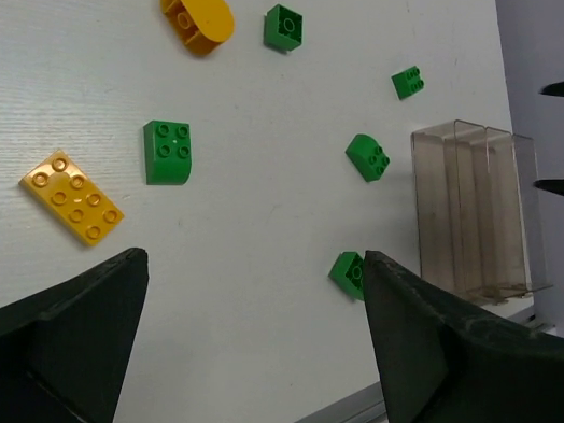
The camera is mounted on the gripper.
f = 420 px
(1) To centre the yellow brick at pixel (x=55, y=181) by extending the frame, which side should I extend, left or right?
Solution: Left.
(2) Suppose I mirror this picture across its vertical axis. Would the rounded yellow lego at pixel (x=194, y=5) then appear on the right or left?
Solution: Right.
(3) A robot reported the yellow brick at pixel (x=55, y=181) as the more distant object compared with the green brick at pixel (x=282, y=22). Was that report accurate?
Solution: No.
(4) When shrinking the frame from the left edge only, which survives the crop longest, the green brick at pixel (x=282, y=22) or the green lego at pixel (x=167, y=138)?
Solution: The green brick.
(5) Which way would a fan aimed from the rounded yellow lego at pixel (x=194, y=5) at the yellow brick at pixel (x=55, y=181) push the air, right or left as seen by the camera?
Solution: Left.
